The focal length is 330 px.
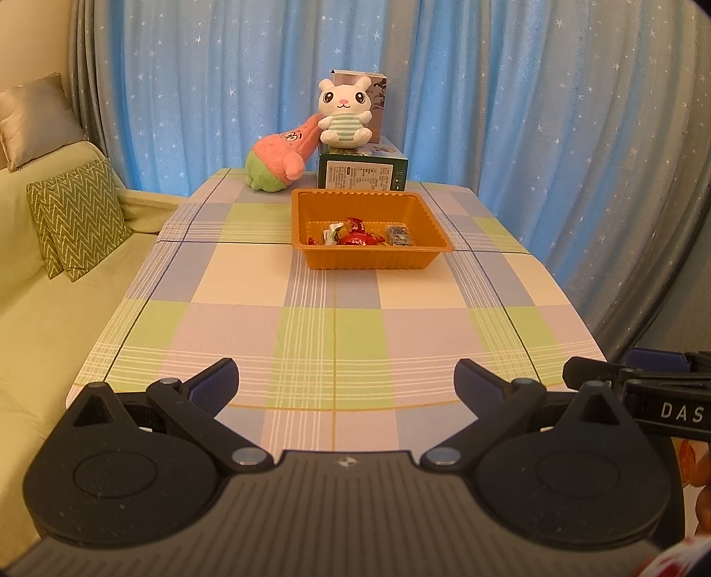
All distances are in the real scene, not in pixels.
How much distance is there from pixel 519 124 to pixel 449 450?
113.5 centimetres

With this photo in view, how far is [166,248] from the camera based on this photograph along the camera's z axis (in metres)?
0.573

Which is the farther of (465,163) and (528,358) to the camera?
(465,163)

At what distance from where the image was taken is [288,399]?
36.2 centimetres

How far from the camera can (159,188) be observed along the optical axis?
4.301 ft

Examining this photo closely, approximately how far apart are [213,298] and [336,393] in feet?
0.802

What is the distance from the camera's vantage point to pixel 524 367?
42.3 cm

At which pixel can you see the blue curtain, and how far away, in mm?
(489, 111), 878 mm

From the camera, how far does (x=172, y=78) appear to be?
993 millimetres

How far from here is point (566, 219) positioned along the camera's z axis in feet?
3.363

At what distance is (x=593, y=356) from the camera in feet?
1.434

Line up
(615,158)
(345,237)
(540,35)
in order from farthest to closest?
(615,158) → (540,35) → (345,237)

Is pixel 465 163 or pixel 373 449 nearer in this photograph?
pixel 373 449

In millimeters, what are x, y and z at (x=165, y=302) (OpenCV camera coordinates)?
(-283, 33, 463)

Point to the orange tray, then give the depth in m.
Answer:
(373, 259), 0.556 m

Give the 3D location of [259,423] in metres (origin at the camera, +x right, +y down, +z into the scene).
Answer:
(-0.096, 0.157, 0.332)

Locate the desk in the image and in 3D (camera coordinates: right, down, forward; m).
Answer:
(333, 310), at (-0.021, 0.044, 0.490)

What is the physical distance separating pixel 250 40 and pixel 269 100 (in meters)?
0.233

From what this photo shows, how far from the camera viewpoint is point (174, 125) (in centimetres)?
112.2

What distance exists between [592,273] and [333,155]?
3.684ft
